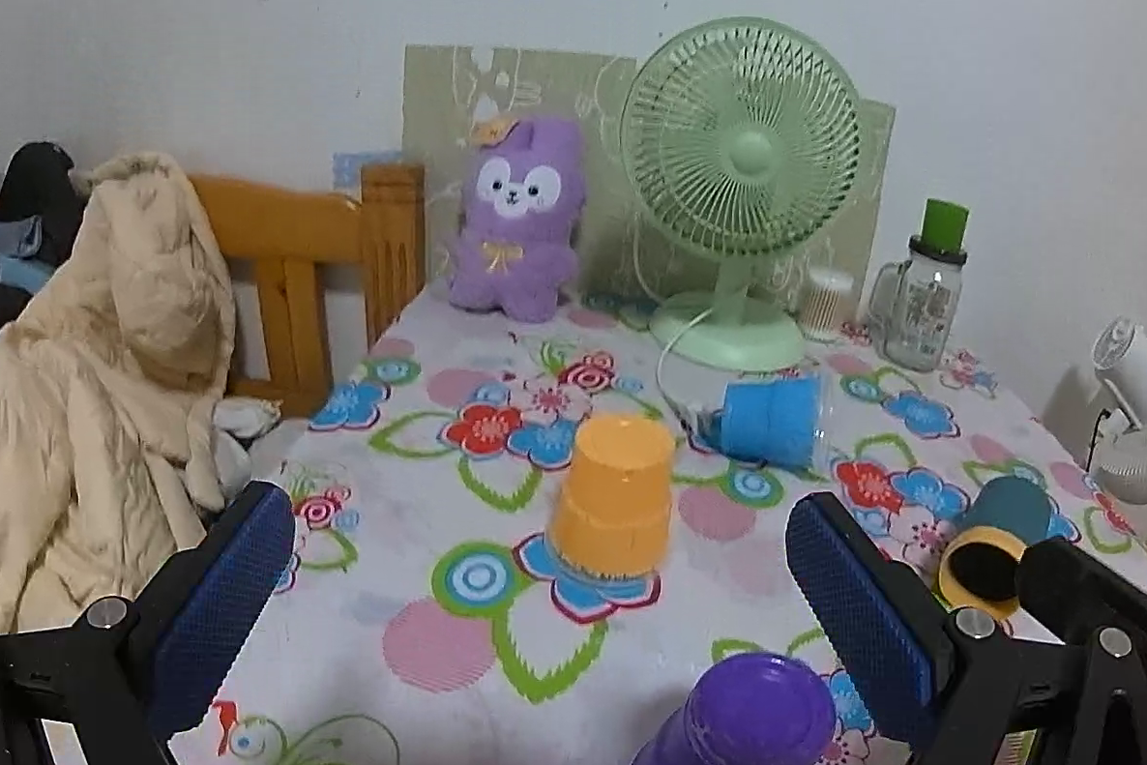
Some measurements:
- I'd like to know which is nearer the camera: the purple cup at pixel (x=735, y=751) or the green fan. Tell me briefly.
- The purple cup, I think.
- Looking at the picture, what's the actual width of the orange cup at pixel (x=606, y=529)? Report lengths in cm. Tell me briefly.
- Just about 5.9 cm.
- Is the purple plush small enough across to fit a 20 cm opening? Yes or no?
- Yes
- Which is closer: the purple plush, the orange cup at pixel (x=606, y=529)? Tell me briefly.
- the orange cup
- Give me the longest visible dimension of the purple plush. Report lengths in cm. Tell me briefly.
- Maybe 22.3 cm.
